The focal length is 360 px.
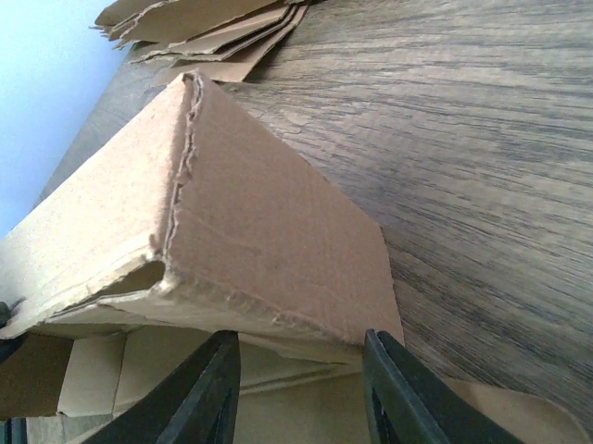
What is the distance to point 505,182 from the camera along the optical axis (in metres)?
0.117

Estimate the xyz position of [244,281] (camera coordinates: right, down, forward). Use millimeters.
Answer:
(-10, 11, 69)

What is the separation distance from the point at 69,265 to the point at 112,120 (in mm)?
455

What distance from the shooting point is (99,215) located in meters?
0.081

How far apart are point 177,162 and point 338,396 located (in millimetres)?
99

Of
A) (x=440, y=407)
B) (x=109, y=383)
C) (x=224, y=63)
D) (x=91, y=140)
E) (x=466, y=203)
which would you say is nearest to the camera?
(x=440, y=407)

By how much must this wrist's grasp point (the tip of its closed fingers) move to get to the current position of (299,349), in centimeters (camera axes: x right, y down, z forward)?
(0.0, 0.2, 0.7)

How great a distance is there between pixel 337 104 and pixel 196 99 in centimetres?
12.4

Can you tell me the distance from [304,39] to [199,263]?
218 mm

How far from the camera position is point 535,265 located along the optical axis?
10.3cm

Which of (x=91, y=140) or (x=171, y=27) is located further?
(x=91, y=140)

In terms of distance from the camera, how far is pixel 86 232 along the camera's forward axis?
8.2 centimetres

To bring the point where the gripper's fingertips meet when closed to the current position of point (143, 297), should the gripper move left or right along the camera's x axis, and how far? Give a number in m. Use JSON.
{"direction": "left", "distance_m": 0.028}

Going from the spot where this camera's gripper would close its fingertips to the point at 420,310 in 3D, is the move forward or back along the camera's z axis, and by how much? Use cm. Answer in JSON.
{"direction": "forward", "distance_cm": 2.3}

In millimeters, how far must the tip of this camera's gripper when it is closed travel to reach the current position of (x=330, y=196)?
46

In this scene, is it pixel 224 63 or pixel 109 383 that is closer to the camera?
pixel 109 383

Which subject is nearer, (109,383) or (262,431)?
(262,431)

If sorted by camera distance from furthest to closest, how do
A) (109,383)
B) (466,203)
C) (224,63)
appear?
(224,63) → (109,383) → (466,203)

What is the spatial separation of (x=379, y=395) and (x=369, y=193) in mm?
89

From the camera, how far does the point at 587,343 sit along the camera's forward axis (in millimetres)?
89

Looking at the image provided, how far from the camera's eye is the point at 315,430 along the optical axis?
4.91 inches

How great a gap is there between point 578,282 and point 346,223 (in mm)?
64

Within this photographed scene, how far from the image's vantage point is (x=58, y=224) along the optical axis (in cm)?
10.0

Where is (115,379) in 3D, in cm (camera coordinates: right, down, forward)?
(-10.4, 9.2, 20.7)

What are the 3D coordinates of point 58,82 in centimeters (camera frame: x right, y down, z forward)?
(-38.7, -22.9, 58.7)

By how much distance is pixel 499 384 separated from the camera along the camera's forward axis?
9.7 cm

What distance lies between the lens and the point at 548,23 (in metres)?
0.130
